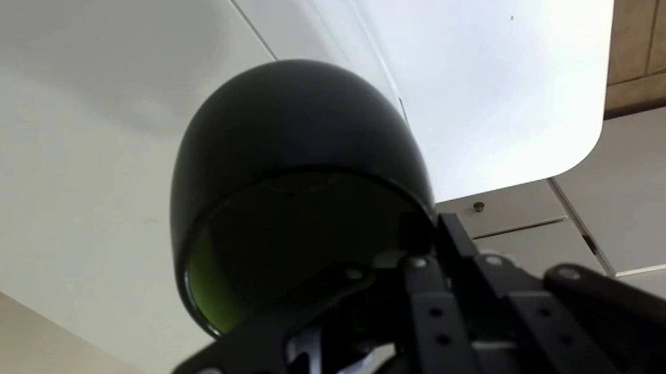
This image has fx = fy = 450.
Q: Along the viewing direction, how far away is the point at (x=110, y=87) (millimeters)? No need to be exact.
A: 307 mm.
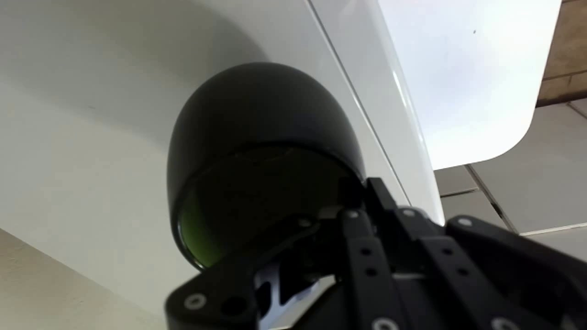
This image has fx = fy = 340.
Q: Along the viewing direction, how far away is the point at (x=27, y=263) (millimeters)? No need to be exact.
A: 448 mm.
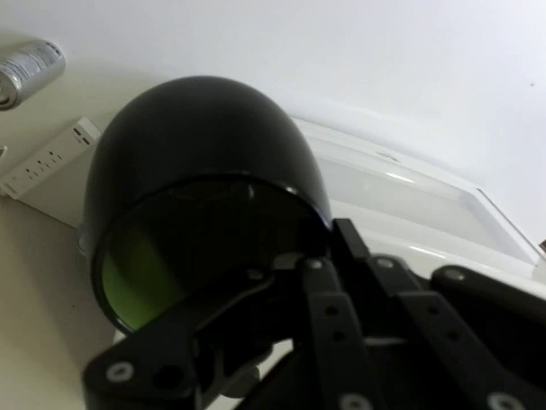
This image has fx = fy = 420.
Q: Along the viewing direction, how far away is the point at (x=121, y=217) (millimeters)? No need to be exact.
A: 129 mm.
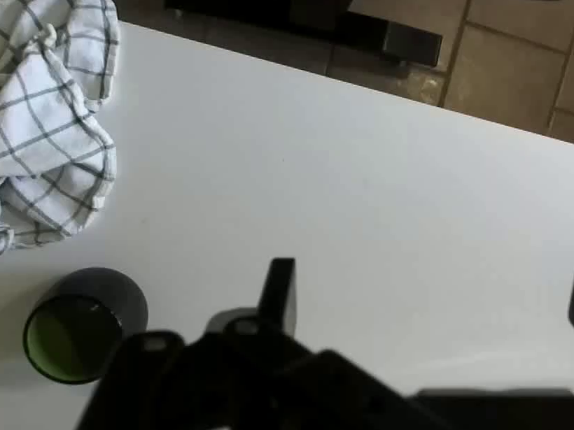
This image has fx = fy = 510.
Q: Along the viewing direction, how far away is the point at (x=17, y=403) (millimeters)? No need to be exact.
A: 596 mm.
